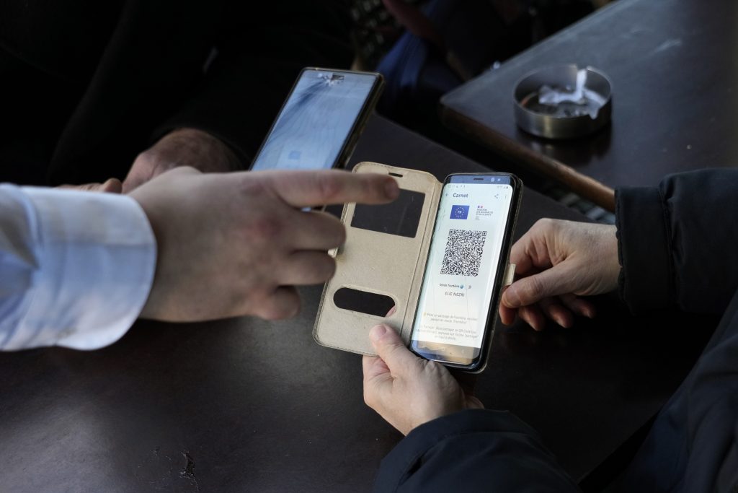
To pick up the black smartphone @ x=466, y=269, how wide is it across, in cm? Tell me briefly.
For the black smartphone @ x=466, y=269, the width is 5.8 cm.
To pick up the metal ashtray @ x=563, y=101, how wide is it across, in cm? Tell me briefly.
For the metal ashtray @ x=563, y=101, the width is 9.4 cm.
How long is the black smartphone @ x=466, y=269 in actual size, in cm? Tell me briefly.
In the real world, the longest dimension of the black smartphone @ x=466, y=269 is about 14.6 cm.
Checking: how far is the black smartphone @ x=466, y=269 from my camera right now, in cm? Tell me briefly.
The depth of the black smartphone @ x=466, y=269 is 77.5 cm.
